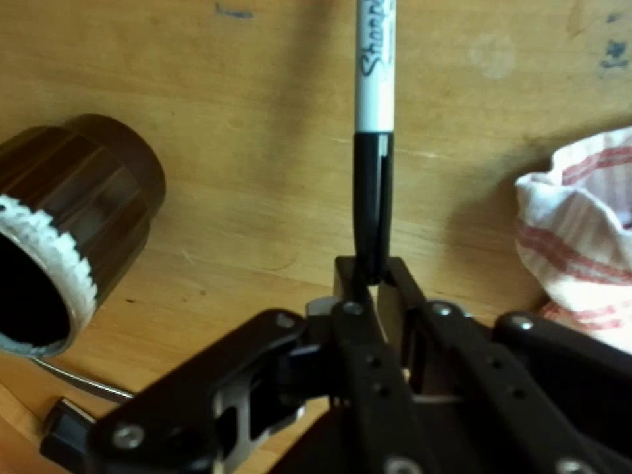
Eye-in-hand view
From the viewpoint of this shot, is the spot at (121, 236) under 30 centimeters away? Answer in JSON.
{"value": true}

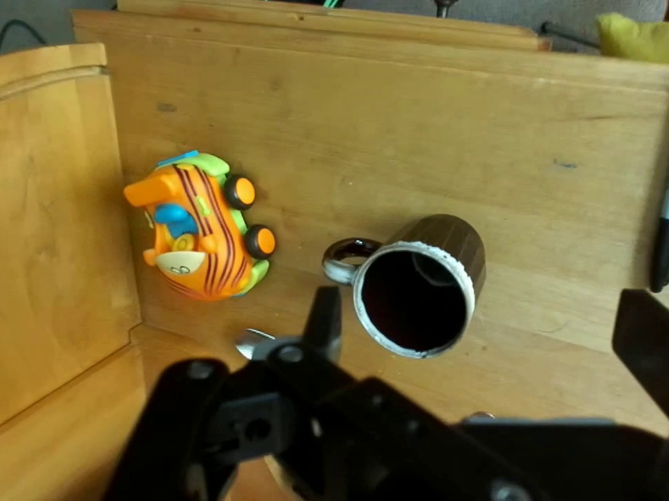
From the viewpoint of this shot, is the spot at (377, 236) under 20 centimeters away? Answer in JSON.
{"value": false}

